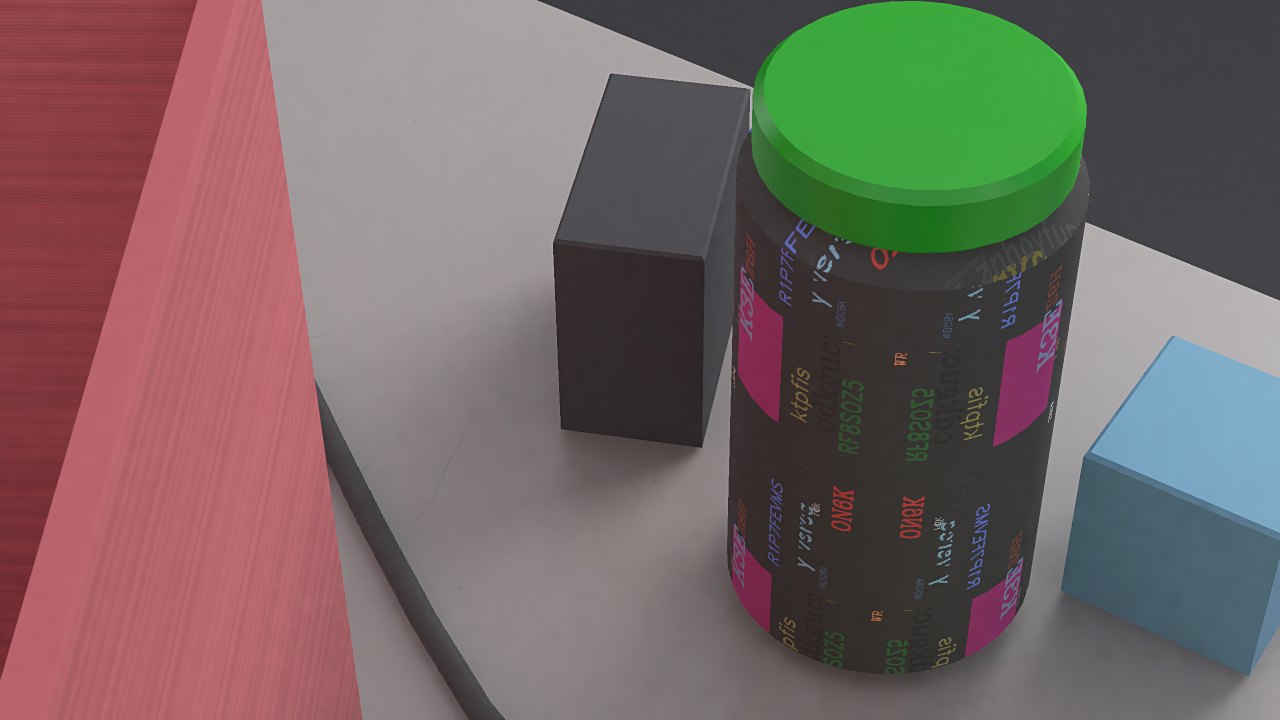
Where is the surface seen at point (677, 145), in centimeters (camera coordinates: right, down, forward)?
(0.9, -5.0, 56.2)

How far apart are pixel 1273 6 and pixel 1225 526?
4.388 ft

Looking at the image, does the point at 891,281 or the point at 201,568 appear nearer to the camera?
the point at 201,568

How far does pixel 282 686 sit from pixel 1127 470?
207mm

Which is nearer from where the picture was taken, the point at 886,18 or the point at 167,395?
the point at 167,395

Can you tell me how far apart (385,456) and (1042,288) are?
7.35 inches

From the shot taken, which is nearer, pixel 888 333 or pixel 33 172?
pixel 33 172

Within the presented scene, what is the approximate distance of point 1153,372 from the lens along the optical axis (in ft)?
1.729

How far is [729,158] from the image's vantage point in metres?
0.559

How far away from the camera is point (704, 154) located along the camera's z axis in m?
0.559

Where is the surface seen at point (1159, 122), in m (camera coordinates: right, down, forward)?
(0.360, -0.164, 1.658)

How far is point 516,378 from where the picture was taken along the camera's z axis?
593 mm

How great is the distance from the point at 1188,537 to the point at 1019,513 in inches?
1.51

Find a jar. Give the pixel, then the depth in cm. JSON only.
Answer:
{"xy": [899, 329], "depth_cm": 44.7}

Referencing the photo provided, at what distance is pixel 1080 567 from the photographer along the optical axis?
20.91 inches

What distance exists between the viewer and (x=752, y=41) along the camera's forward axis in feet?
5.679

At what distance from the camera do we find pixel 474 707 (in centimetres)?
51.1

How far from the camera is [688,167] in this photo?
0.556 metres
